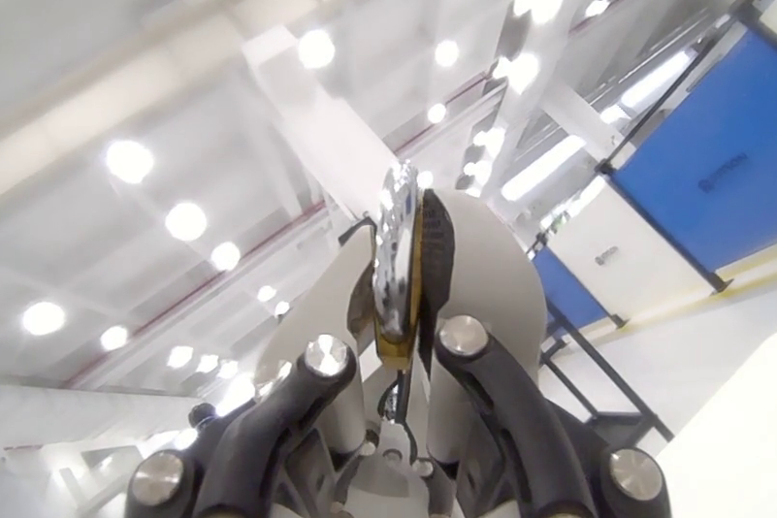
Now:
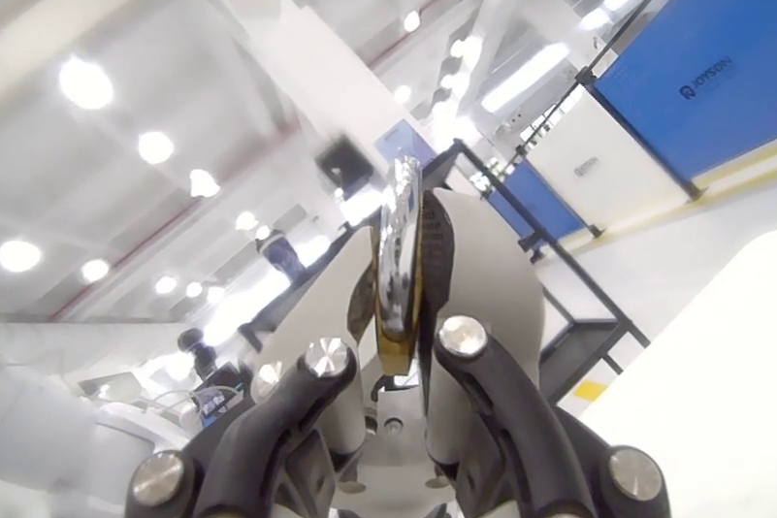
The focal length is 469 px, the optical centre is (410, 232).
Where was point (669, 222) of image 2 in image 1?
[694, 314]
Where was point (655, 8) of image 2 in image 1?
[672, 104]
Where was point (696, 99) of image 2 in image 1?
[714, 192]
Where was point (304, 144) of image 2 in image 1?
[329, 223]
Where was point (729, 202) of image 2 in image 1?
[755, 295]
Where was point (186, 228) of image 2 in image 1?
[207, 300]
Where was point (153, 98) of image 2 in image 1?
[190, 175]
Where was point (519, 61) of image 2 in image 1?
[539, 152]
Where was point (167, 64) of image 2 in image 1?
[206, 144]
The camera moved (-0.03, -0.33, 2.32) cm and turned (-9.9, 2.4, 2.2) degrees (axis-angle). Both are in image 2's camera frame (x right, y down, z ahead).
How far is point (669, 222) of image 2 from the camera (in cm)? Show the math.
In image 1: (694, 314)
Lens distortion: small
Corrected for the turn = (694, 314) rotated by (9.9, -2.4, -2.2) degrees = (666, 221)
Shift in x = 666 − 669 = -3 px, too small to triangulate
Depth by eye ≈ 301.0 cm
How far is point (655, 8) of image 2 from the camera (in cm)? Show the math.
In image 1: (672, 104)
Lens distortion: small
Corrected for the turn = (672, 104) rotated by (9.9, -2.4, -2.2) degrees = (656, 5)
Shift in y = 5 − 8 = -3 px, too small to triangulate
Depth by eye ≈ 234.9 cm
